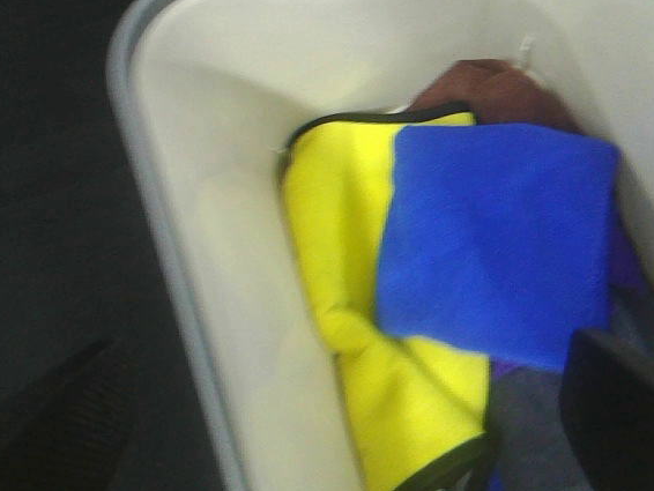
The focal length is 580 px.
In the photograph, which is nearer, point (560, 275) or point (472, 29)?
point (560, 275)

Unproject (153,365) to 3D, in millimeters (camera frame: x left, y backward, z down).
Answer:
(147, -499, 101)

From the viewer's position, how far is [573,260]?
0.38 meters

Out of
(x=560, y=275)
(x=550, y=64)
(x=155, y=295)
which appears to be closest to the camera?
(x=560, y=275)

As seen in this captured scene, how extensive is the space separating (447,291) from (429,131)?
12.7cm

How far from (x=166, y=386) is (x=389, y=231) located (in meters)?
0.23

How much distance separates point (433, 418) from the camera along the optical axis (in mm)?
399

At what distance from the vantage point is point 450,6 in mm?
432

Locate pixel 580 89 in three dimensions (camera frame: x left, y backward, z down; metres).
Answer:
(-0.187, -0.421, -0.115)

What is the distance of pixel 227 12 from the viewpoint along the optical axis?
346mm

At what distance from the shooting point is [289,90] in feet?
1.46

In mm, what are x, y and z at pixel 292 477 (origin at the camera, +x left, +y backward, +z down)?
(19, -324, 127)

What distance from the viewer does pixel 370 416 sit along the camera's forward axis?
0.41 metres

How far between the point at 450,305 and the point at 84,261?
0.34 metres

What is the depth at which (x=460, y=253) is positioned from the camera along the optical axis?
406mm

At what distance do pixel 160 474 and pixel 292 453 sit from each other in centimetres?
19.1

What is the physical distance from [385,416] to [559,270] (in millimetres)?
154

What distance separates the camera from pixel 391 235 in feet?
1.43

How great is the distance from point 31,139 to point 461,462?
19.97 inches

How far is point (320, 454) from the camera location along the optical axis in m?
0.37

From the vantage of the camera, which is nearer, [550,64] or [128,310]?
[550,64]

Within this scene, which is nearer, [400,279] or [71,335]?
[400,279]

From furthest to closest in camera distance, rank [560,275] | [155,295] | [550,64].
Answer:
1. [155,295]
2. [550,64]
3. [560,275]
